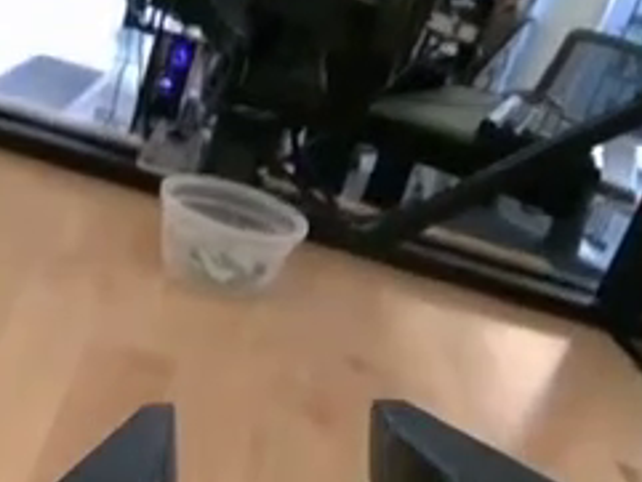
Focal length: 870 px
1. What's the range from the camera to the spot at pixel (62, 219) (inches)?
About 24.9 in.
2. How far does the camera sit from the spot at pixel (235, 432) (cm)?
Roughly 44.2 cm from the viewpoint.
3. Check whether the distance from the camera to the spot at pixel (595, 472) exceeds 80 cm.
no
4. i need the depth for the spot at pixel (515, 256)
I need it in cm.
Depth: 89.0 cm.
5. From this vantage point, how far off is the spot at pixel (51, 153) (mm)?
Looks like 750 mm.
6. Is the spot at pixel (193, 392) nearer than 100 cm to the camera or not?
yes
